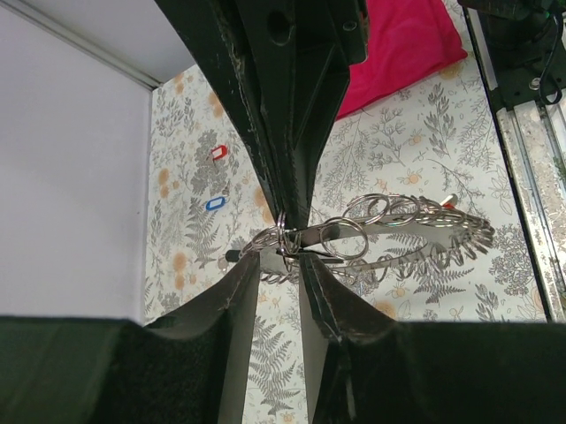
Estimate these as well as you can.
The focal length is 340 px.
How far does the spot at x=195, y=68 lie from the point of view of this shot, in inches? Leave out the unit.
Answer:
31.8
Work out how far the spot at x=34, y=146 is from the camera's viewpoint. Give it in inches. Leave out the unit.
Answer:
25.9
distance from camera to the spot at x=53, y=99, in inches? Leave out the unit.
Answer:
27.8
Between the spot at x=137, y=290 and the spot at x=34, y=146, what's the distance, in inches? Leave out the unit.
Answer:
14.0
Length of the straight line joining the spot at x=53, y=99 and the spot at x=469, y=47, in inches? Leave out the unit.
Answer:
30.4
